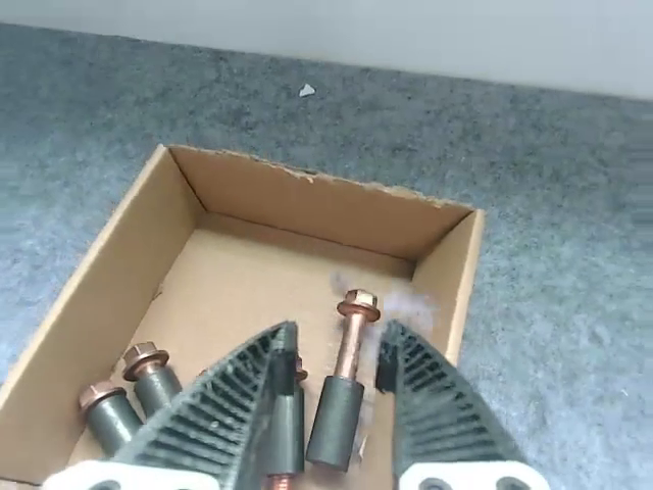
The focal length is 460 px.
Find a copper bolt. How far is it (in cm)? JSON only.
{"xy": [359, 308], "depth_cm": 20.7}
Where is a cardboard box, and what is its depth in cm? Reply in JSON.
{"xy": [222, 245], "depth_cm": 24.7}
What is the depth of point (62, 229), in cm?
26.4
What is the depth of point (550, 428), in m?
0.192
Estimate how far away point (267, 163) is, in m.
0.209
